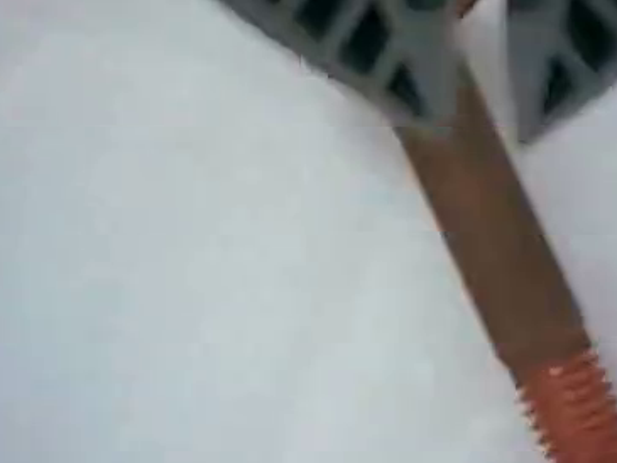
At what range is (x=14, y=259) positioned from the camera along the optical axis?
7.14 inches

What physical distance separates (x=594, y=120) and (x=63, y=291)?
141 millimetres

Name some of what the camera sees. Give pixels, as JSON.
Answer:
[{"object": "bolt", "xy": [518, 291]}]

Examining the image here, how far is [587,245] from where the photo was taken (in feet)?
0.672

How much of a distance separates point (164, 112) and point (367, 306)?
0.231 ft

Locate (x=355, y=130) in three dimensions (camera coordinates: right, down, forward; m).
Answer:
(0.012, -0.025, 0.195)

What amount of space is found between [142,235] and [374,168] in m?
0.061

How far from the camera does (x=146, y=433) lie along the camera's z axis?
0.187m

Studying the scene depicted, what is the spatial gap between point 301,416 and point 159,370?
0.125 ft

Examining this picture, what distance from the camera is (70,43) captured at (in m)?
0.184

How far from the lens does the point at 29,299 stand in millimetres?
182

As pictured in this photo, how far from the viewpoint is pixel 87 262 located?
0.605ft

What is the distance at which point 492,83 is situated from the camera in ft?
0.651

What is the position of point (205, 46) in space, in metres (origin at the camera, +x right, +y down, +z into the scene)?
(-0.025, -0.045, 0.190)

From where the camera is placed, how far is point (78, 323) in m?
0.184
